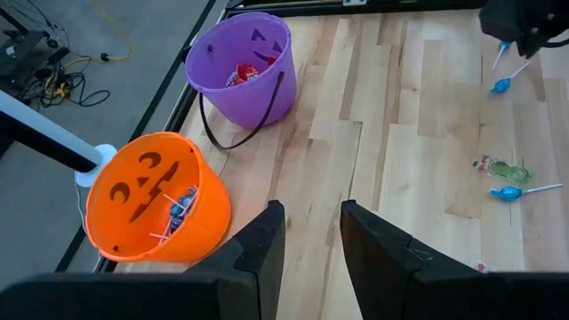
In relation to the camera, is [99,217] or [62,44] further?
[62,44]

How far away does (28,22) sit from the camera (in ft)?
9.136

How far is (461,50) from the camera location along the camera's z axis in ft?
1.684

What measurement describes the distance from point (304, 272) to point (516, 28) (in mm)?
397

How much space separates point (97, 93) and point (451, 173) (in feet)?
8.038

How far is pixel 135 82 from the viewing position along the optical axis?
6.854ft

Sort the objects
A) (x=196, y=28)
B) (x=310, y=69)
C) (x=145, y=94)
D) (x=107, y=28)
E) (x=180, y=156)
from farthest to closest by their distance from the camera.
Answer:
(x=107, y=28)
(x=196, y=28)
(x=145, y=94)
(x=310, y=69)
(x=180, y=156)

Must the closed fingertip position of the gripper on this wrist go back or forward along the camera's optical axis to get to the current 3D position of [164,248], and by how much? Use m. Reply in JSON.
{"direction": "forward", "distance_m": 0.224}

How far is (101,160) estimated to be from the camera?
1730 millimetres

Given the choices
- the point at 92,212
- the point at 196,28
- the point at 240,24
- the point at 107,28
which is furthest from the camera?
the point at 107,28

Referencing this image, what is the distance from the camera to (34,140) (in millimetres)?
1374

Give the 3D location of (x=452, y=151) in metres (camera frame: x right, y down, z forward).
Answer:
(0.250, -0.017, 0.433)

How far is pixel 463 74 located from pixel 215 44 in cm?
43.8

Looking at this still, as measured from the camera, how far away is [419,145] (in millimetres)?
450

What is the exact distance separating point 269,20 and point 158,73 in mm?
1869

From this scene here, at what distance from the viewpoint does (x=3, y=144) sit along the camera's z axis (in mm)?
2086

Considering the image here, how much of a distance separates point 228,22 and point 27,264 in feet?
6.198

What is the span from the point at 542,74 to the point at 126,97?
2235mm

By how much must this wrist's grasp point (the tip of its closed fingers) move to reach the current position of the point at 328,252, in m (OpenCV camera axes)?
(0.049, 0.108, 0.301)

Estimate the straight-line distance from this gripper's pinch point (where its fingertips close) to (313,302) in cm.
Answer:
32.4

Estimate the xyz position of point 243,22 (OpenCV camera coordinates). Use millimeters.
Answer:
(-78, -248, 508)

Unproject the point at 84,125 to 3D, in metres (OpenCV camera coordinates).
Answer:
(-1.420, -0.260, 2.003)

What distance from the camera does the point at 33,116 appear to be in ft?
4.451

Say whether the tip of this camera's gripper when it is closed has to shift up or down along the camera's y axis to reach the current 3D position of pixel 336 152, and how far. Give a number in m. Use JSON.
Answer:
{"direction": "up", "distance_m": 0.036}

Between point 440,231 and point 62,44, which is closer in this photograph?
point 440,231

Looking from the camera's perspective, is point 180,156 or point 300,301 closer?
point 300,301

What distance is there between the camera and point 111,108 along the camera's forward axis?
2.021 meters
